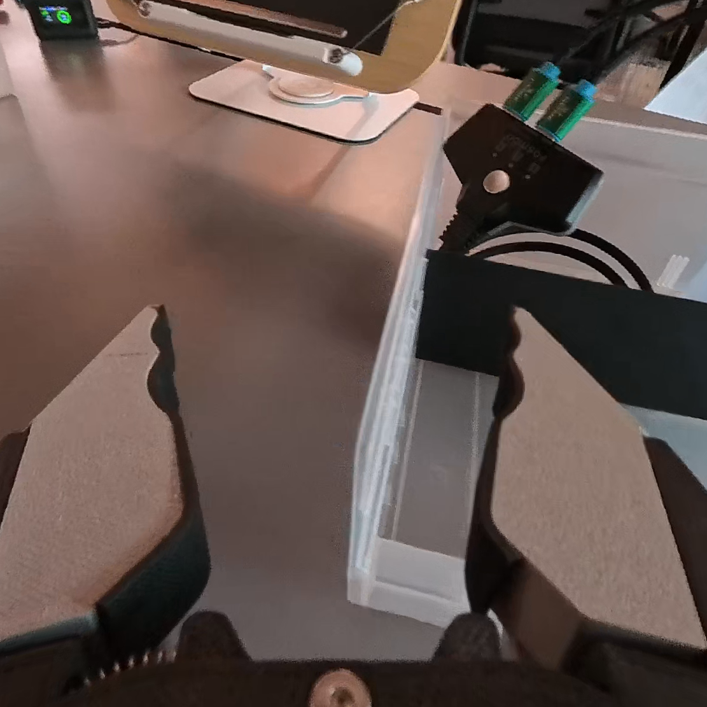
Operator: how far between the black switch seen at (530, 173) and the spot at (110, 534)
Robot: About 29.5 centimetres.
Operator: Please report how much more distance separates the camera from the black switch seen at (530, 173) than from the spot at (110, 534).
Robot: by 22.8 centimetres
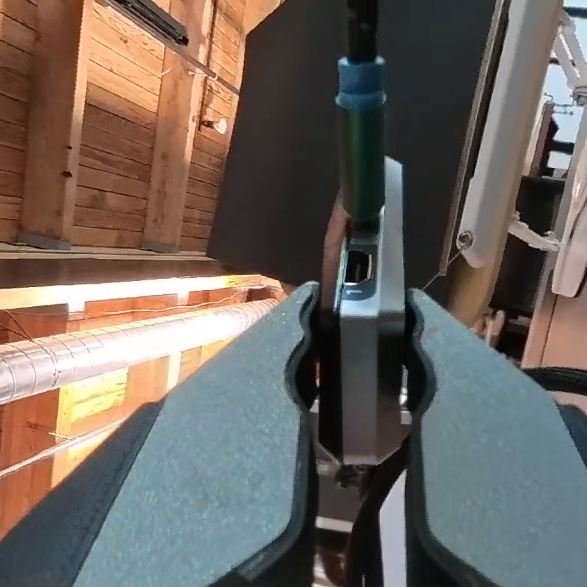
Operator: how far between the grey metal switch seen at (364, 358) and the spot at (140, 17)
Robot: About 398.8 centimetres.
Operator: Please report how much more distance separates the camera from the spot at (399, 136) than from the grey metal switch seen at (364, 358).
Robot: by 33.5 centimetres
